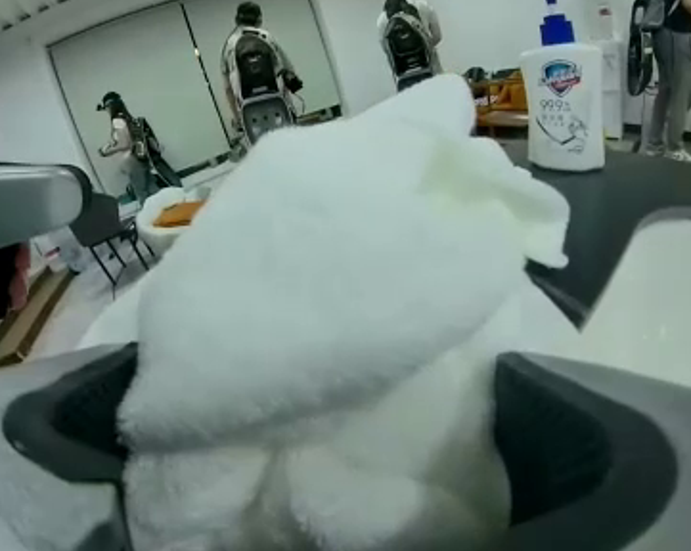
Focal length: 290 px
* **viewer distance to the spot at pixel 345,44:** 332.2cm
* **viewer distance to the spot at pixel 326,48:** 332.1cm
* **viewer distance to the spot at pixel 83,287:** 234.0cm
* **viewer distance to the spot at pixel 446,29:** 283.7cm
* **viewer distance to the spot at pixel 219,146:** 344.7cm
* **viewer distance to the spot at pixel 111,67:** 225.3cm
